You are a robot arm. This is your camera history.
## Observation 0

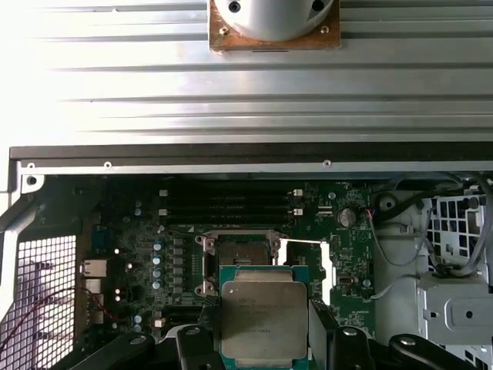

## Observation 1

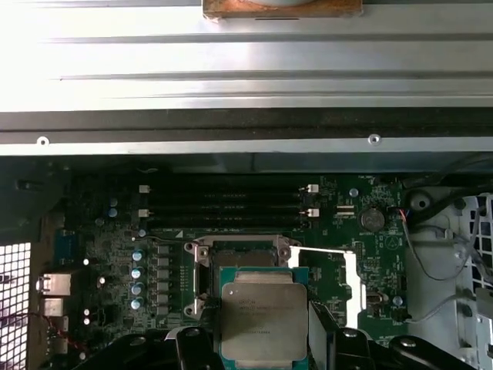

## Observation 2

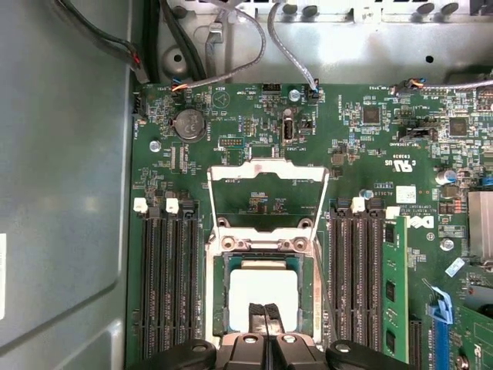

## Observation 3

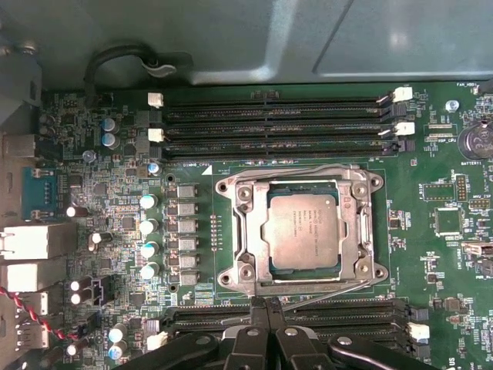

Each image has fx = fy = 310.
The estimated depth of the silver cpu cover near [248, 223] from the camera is 18.0 centimeters.
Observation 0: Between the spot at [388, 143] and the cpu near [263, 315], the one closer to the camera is the cpu near [263, 315].
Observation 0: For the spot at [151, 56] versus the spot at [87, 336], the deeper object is the spot at [151, 56].
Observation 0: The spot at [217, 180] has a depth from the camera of 34.0 centimeters.
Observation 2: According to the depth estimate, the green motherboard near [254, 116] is 20.8 centimeters from the camera.
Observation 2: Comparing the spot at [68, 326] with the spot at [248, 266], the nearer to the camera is the spot at [68, 326].
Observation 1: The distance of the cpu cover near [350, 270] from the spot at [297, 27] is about 24.0 centimeters.
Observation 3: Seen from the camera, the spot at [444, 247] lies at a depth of 18.7 centimeters.
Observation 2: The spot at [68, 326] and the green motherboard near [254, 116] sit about 16.0 centimeters from each other.
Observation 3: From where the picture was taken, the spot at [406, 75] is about 18.5 centimeters away.
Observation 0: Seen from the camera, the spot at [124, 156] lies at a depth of 19.1 centimeters.
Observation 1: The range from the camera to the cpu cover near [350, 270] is 22.0 centimeters.
